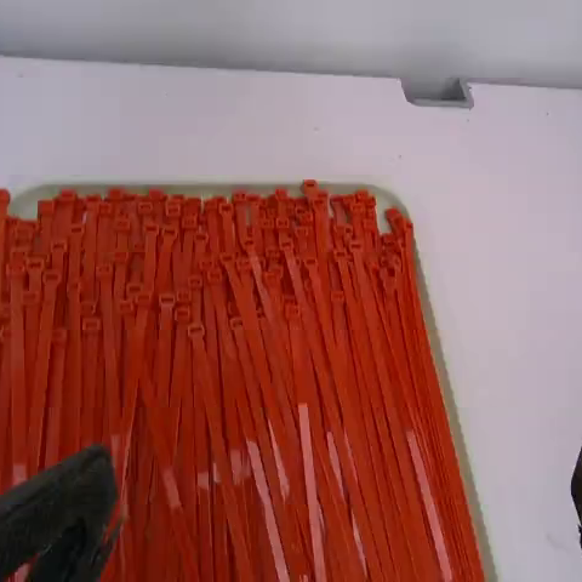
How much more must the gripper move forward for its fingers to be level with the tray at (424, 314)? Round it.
Looks like 22 cm.
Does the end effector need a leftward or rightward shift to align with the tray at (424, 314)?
It's right for the tray at (424, 314).
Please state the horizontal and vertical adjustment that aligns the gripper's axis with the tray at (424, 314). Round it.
It's 5 cm right and 8 cm down.
